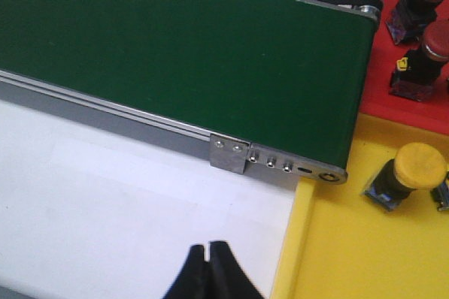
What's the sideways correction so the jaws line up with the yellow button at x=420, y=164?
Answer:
15.8 cm to the right
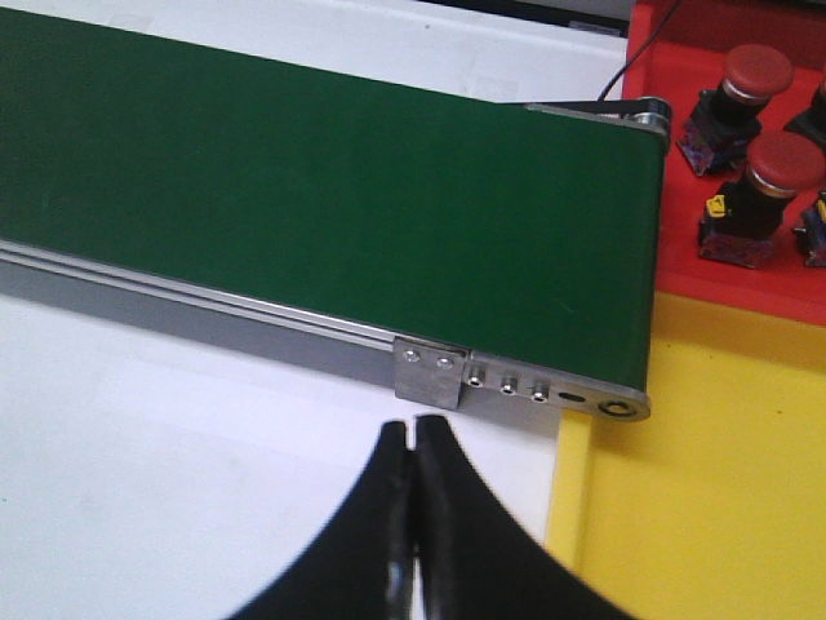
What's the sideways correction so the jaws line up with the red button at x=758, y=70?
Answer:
18.9 cm to the right
